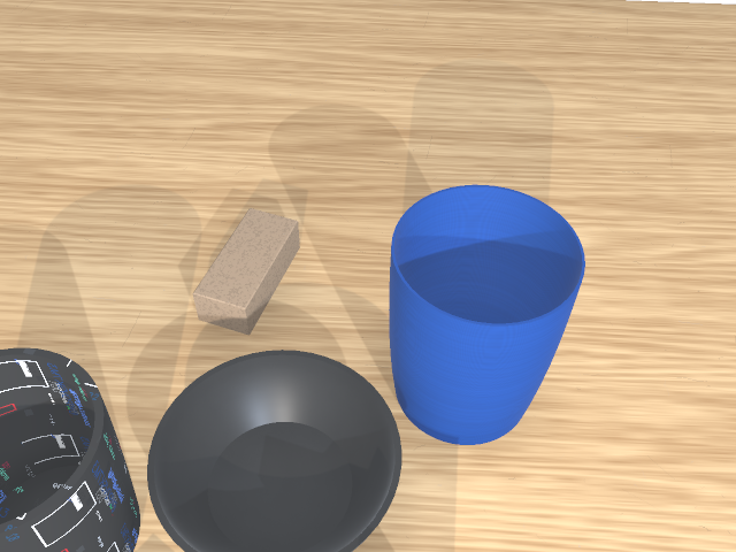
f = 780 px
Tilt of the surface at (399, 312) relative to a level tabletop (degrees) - 89°
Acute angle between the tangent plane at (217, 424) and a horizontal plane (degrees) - 53°
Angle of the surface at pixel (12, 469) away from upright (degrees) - 4°
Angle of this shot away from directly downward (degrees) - 41°
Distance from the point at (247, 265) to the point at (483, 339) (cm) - 22 centimeters
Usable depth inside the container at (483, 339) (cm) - 13 centimeters
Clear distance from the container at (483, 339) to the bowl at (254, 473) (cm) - 2 centimeters
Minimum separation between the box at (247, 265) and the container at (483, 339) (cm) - 11 centimeters
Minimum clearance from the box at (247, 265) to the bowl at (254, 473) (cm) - 5 centimeters
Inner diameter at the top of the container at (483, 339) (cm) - 11 centimeters
